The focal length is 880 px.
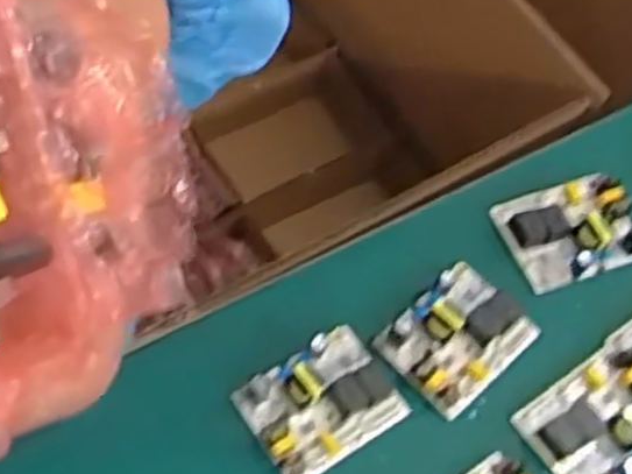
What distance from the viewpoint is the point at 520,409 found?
0.522 m

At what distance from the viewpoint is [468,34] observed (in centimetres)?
75.2

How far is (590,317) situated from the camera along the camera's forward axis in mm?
570

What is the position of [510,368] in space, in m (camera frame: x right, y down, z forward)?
(0.114, 0.078, 0.537)

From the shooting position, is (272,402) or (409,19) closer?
(272,402)

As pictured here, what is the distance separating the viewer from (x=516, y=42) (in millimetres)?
704

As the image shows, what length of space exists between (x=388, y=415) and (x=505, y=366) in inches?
3.16

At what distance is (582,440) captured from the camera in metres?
0.499

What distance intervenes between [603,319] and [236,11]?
0.375 m

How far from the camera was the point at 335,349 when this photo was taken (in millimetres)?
517

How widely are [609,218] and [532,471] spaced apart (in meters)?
0.173

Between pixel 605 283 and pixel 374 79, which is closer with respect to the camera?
pixel 605 283

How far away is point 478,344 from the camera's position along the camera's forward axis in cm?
53.0

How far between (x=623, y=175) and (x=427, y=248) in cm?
15.1

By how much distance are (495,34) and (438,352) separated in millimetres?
311

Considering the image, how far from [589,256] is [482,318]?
0.265 feet

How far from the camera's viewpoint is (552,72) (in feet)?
2.245

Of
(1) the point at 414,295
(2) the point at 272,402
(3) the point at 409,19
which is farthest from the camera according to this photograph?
(3) the point at 409,19

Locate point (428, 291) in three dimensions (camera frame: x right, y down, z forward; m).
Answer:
(0.068, 0.033, 0.545)

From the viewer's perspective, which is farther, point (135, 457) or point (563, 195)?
point (563, 195)

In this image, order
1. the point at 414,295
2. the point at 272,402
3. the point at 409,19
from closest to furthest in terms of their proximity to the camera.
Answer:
the point at 272,402 → the point at 414,295 → the point at 409,19

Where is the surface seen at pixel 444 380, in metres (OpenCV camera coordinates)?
(0.071, 0.081, 0.509)

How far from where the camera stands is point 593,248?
56.5cm
